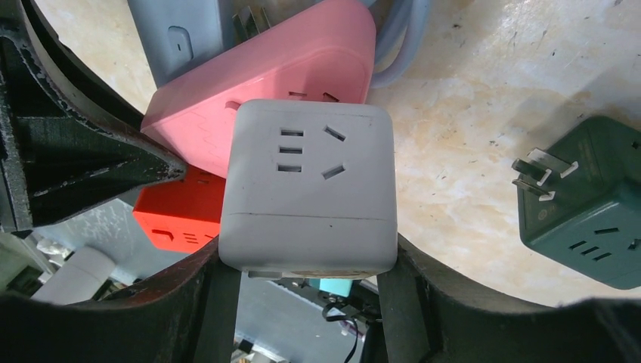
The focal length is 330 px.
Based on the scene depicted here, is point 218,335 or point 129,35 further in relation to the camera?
point 129,35

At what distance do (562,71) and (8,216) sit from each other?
0.814 feet

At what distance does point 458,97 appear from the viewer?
17.9cm

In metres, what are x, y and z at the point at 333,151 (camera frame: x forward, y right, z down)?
(0.115, 0.005, -0.011)

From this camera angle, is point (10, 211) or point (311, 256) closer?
point (311, 256)

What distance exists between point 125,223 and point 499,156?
1.626 feet

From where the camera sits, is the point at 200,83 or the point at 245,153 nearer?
the point at 245,153

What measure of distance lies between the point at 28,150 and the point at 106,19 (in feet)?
0.480

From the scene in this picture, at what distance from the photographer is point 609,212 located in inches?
5.25

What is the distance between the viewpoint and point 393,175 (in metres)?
0.117

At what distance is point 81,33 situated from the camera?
0.239 meters

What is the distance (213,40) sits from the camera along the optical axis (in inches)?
6.40

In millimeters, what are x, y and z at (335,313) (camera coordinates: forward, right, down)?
(446, 20, 177)

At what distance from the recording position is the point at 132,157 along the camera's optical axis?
0.162m

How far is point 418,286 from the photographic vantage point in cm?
8.3

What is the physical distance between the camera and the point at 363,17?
140 millimetres

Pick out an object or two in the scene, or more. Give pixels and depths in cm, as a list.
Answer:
- dark green cube adapter [586,209]: 13.9 cm
- pink strip [288,83]: 13.8 cm
- white cube plug adapter [310,197]: 11.0 cm
- red cube socket [178,217]: 19.6 cm
- grey power strip [181,38]: 16.4 cm

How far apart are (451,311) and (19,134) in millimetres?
144
